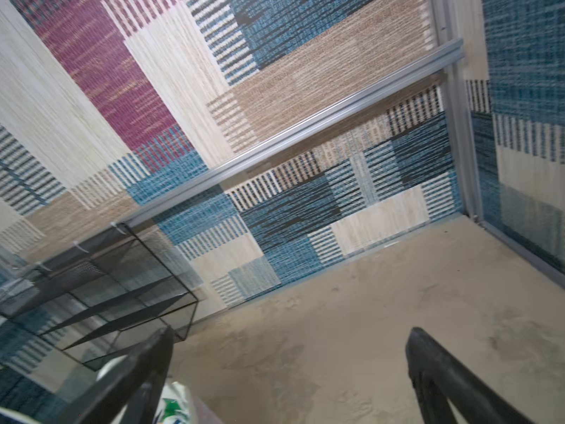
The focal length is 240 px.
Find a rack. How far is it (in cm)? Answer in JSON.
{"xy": [94, 298], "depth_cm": 73.1}
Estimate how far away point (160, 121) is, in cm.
52.9
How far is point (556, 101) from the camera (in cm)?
33.3
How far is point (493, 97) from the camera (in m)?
0.433
